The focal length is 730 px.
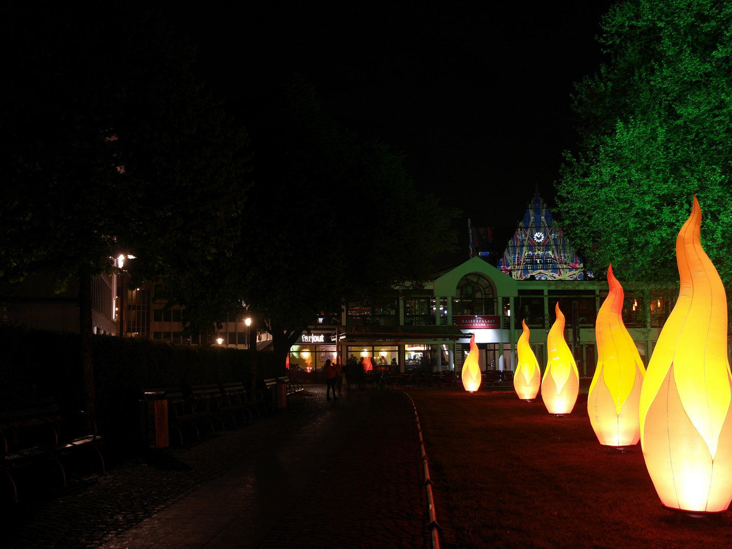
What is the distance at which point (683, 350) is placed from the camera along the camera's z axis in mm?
6712

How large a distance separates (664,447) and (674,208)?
11.7 m

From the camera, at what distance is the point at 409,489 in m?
8.21

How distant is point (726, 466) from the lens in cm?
635

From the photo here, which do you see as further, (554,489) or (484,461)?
(484,461)

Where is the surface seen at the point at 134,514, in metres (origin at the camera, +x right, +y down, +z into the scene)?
(-2.18, 2.26, 6.78)

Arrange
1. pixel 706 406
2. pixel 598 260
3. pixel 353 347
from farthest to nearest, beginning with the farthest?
pixel 353 347, pixel 598 260, pixel 706 406

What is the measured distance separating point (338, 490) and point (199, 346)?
13490mm

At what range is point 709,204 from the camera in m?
16.2

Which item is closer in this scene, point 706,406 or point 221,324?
point 706,406

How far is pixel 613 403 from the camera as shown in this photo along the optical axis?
438 inches

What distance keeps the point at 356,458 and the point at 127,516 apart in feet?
14.9

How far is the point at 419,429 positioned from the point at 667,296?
36.2ft

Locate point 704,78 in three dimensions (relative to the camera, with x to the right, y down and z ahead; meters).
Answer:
(7.71, -4.48, 16.99)

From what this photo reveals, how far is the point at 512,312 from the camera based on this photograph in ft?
185

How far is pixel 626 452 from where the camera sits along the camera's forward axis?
35.8 feet

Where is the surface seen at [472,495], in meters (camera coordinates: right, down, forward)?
(1.11, 2.32, 7.69)

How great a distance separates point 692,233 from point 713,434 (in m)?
1.91

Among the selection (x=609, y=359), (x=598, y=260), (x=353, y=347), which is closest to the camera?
(x=609, y=359)

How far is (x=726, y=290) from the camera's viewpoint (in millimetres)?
17824

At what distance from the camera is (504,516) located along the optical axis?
22.2ft

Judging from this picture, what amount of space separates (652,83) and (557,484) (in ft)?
41.8

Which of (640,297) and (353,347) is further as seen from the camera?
(353,347)
